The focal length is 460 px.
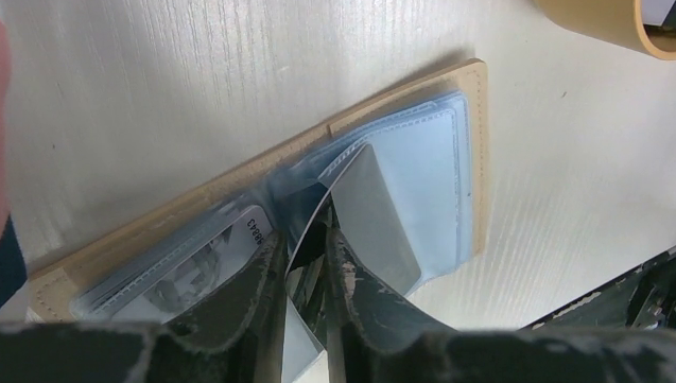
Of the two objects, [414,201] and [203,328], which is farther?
[414,201]

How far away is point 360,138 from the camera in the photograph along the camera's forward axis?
5.72 inches

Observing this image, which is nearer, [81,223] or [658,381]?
[658,381]

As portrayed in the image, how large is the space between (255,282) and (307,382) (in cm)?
14.5

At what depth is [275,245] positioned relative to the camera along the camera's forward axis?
0.394ft

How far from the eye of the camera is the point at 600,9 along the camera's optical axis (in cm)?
12.7

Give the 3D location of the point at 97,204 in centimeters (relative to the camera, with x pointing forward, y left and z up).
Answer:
(12.1, 6.6, -0.3)

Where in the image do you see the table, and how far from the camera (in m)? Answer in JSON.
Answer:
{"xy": [171, 18], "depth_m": 0.106}

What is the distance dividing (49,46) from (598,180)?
0.842 ft

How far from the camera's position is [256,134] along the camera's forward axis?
0.440 ft

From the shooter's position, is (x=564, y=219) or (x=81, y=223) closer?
(x=81, y=223)

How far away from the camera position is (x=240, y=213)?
0.139 meters

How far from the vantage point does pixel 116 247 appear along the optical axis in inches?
5.00

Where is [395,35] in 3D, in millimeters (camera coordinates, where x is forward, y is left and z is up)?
(140, -17, 48)

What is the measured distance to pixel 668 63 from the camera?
22.3 centimetres

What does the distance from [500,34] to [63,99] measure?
138mm

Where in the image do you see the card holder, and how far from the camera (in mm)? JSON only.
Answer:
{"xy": [431, 151], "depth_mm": 161}

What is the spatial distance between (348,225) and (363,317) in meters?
0.080

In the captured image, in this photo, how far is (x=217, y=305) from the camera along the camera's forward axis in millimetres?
83
